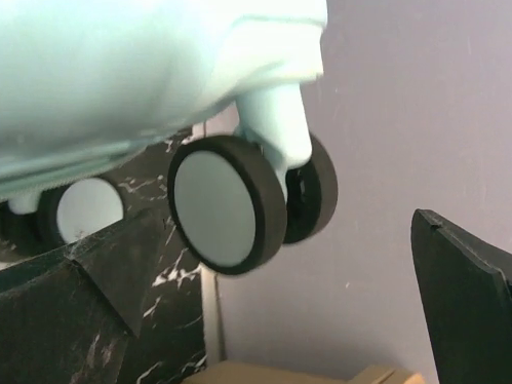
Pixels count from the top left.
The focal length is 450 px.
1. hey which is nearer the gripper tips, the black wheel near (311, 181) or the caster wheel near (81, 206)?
the black wheel
